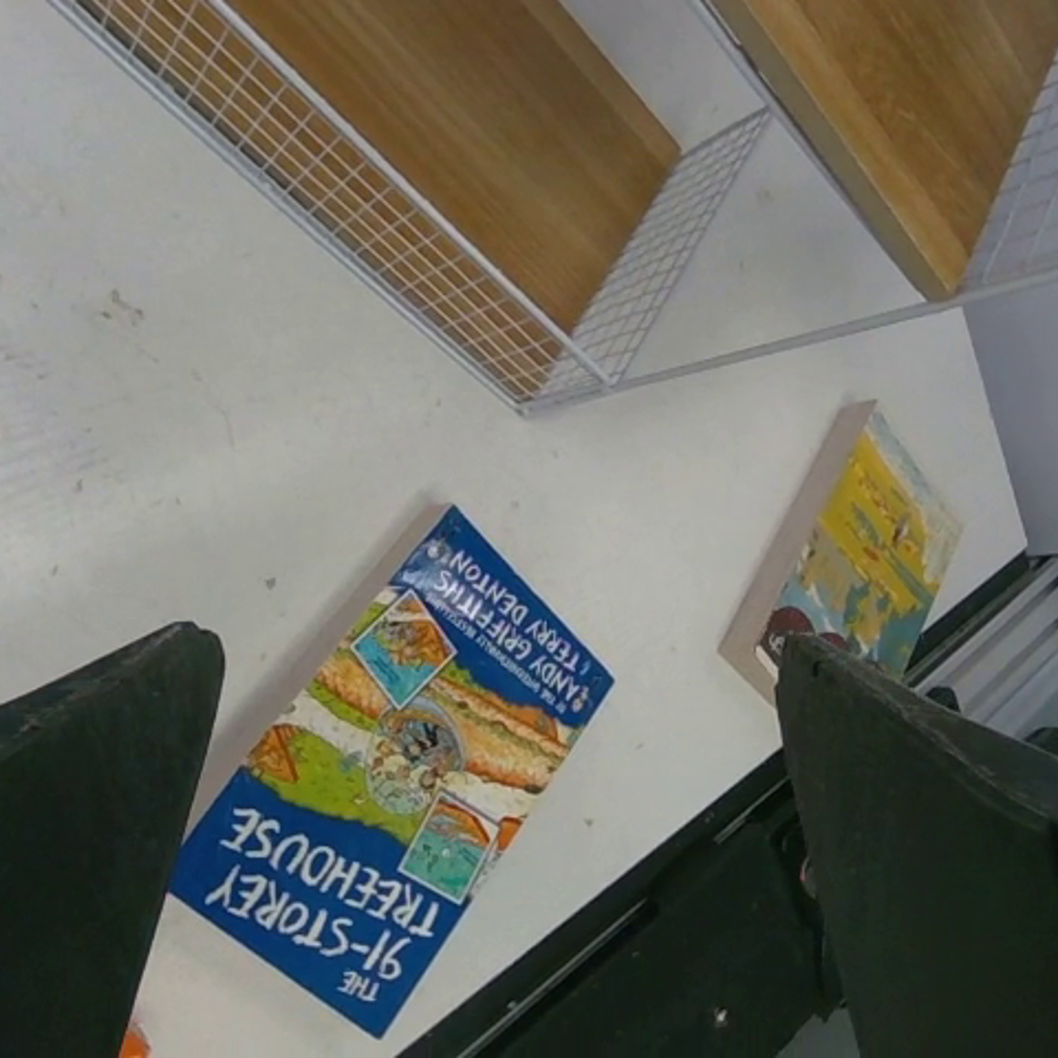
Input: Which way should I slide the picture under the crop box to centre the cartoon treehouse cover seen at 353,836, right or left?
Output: right
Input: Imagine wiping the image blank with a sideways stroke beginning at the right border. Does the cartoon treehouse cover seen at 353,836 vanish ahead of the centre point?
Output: no
